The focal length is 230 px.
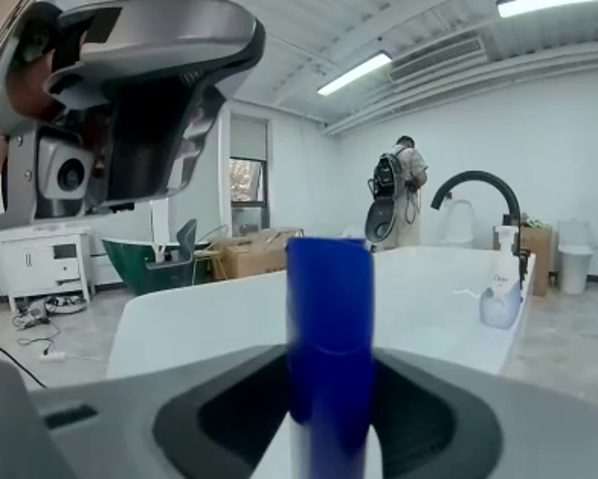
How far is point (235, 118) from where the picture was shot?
342.9cm

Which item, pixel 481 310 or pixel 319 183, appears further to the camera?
pixel 319 183

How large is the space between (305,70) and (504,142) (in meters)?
2.640

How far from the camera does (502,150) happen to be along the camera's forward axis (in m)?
2.019

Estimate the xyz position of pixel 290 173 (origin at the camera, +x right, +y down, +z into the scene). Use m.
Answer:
(-0.159, -1.146, 3.905)

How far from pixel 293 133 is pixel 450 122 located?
2533 mm

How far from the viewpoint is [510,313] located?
250mm

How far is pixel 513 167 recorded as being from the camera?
1946 millimetres

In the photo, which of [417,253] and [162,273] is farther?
[162,273]

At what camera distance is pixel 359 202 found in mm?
4054

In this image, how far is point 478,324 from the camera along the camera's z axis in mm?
309

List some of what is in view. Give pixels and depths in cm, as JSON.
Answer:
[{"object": "black curved faucet", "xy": [511, 200], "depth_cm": 33.6}, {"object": "small pale spray bottle", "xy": [504, 301], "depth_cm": 25.3}]

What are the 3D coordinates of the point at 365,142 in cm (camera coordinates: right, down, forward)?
(115.2, -174.3, 379.7)

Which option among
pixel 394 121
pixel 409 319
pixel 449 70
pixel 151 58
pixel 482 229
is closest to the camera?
pixel 151 58

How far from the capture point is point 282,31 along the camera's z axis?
1961 millimetres

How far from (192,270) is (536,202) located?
3733 mm

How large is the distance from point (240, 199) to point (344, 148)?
219.6 centimetres

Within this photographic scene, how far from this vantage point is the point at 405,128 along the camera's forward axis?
3110 mm
